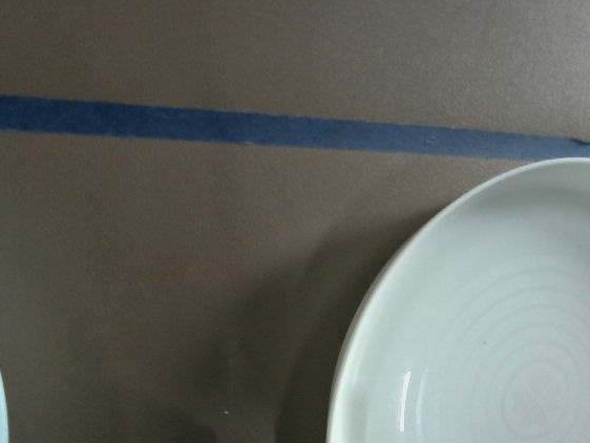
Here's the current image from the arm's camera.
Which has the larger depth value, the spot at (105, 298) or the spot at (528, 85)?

The spot at (528, 85)

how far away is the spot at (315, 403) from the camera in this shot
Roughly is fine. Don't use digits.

Sixteen centimetres

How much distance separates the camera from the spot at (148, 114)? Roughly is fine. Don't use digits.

Fourteen centimetres

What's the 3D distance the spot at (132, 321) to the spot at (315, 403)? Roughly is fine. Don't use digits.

Six centimetres

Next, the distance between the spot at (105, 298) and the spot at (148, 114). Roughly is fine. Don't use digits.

Five centimetres

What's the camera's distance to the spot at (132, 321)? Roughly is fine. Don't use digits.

Fourteen centimetres

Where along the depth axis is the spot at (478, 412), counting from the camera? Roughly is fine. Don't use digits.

Seventeen centimetres

